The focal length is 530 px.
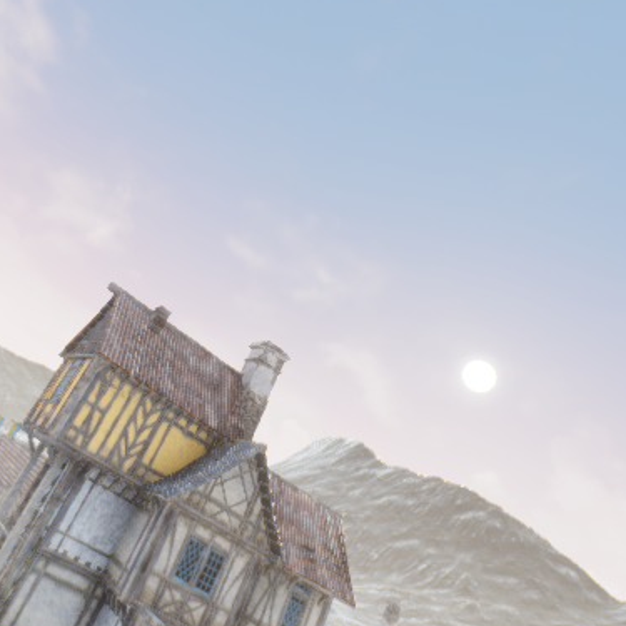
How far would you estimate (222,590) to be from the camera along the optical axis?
18801mm

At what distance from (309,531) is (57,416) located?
11.7 meters

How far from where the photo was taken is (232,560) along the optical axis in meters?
19.1

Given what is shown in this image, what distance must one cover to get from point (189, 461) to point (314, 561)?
21.5 feet

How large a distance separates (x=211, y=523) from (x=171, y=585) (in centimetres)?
215

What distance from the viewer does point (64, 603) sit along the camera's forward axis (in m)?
17.7

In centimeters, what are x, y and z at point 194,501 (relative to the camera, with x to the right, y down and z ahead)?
(-416, 629, 1851)

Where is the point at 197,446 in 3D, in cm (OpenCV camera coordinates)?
(-455, 504, 2069)

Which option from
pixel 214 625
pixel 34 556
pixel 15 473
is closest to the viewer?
pixel 34 556

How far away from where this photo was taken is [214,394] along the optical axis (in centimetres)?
2215

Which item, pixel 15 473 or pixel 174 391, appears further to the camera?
pixel 15 473

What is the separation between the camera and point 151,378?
19.4 metres

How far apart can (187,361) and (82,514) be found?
6715mm

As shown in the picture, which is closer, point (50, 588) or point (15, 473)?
point (50, 588)

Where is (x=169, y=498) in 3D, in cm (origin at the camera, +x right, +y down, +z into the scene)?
(-472, 586, 1737)

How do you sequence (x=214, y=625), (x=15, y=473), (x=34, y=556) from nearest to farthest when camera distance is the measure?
(x=34, y=556), (x=214, y=625), (x=15, y=473)

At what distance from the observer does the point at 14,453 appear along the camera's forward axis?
43.9 metres

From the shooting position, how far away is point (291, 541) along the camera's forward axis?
22.4 metres

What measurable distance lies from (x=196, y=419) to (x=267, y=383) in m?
4.95

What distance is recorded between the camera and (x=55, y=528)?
17.6m

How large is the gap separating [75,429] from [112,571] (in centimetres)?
479

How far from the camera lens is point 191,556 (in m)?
18.2
